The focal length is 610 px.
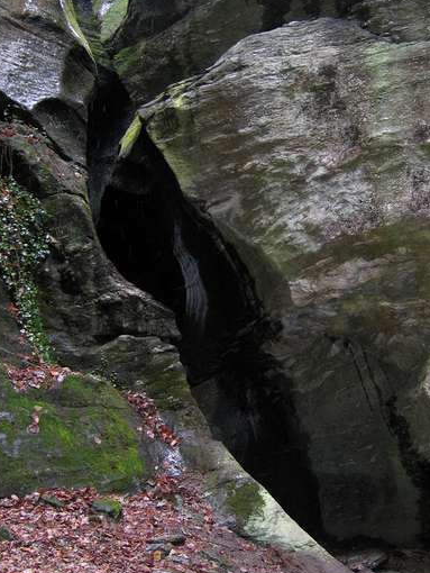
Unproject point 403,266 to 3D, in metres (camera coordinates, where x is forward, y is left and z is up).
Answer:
(8.85, -2.77, 0.29)

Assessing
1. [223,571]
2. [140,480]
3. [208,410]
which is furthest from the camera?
[208,410]

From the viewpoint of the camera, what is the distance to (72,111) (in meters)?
11.8

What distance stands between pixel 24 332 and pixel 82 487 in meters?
2.29

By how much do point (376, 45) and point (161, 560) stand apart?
809cm

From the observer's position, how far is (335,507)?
35.1ft

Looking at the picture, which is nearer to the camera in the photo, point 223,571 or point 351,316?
point 223,571

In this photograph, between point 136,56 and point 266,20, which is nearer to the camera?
point 266,20

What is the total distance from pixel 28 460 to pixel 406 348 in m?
5.70

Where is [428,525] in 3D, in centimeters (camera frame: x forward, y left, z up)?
(993, -344, -384)

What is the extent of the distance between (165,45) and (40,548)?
10.8m

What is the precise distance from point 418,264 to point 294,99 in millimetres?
3302

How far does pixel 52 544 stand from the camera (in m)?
5.49

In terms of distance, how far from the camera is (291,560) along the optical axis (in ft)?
23.7

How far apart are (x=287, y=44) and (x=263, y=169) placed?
7.66ft

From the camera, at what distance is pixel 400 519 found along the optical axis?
10.2 metres

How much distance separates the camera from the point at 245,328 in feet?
35.7

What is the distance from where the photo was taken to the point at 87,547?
5.58 m

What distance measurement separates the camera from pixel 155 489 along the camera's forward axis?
25.5 ft

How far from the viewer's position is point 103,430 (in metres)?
7.83

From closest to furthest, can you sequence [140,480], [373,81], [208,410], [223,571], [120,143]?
1. [223,571]
2. [140,480]
3. [373,81]
4. [208,410]
5. [120,143]

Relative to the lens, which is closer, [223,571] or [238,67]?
[223,571]

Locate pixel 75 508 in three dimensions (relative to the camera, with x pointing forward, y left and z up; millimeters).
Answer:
(6534, 1446, -2302)
